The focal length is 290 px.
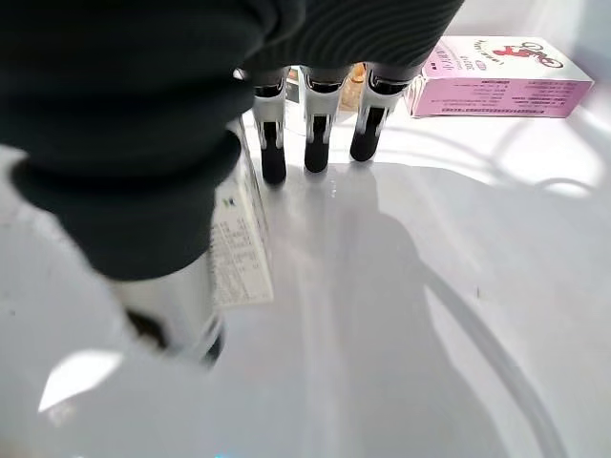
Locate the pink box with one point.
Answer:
[496, 76]

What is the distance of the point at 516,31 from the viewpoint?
0.757 feet

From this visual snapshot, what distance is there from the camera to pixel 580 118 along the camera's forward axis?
8.19 inches

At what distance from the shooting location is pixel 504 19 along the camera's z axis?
225mm

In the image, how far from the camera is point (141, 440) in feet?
0.322

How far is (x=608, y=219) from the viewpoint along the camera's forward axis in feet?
0.475

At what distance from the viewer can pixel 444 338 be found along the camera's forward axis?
0.375 feet

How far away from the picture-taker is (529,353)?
111mm

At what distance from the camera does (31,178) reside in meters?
0.042
